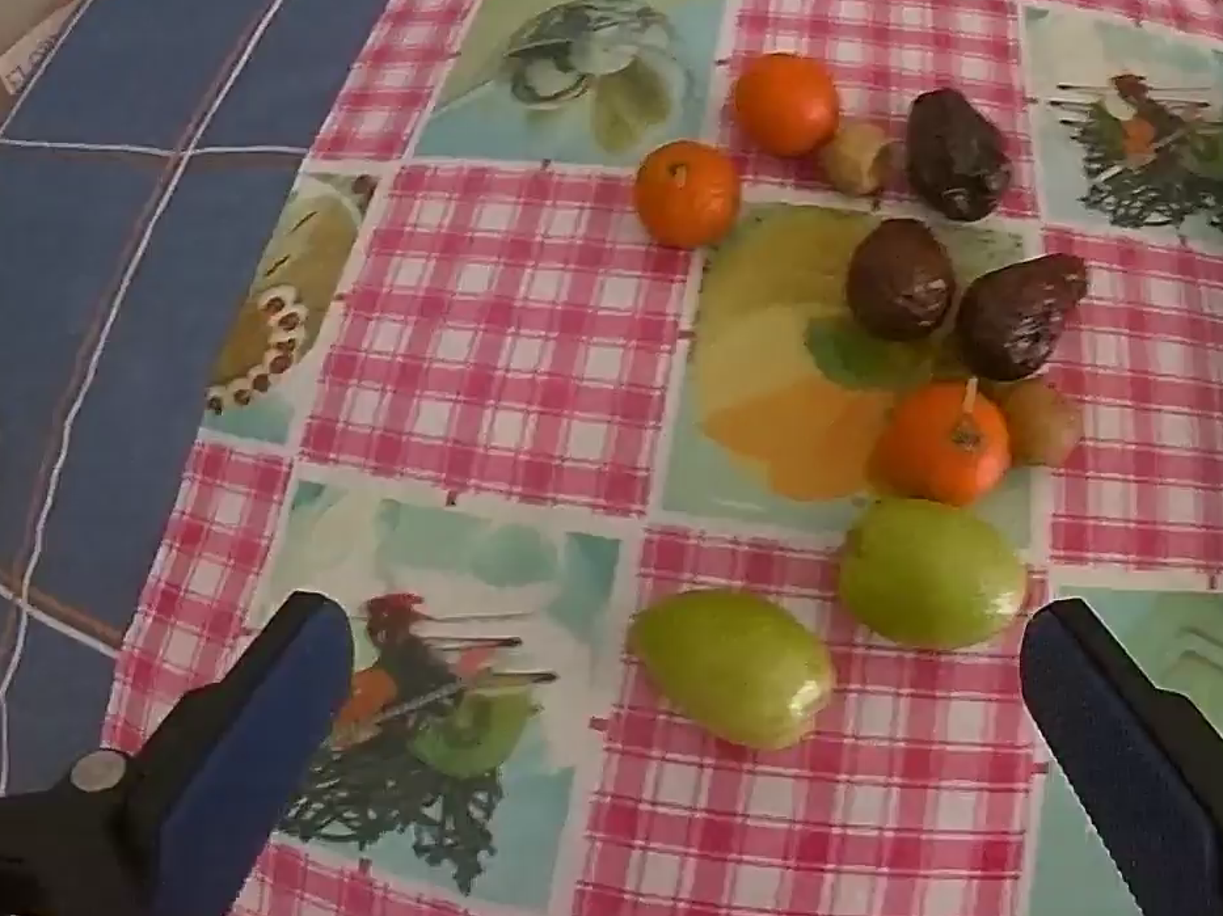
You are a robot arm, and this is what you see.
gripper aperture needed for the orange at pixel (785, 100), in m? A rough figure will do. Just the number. 0.04
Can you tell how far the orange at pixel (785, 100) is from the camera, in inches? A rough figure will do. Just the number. 11
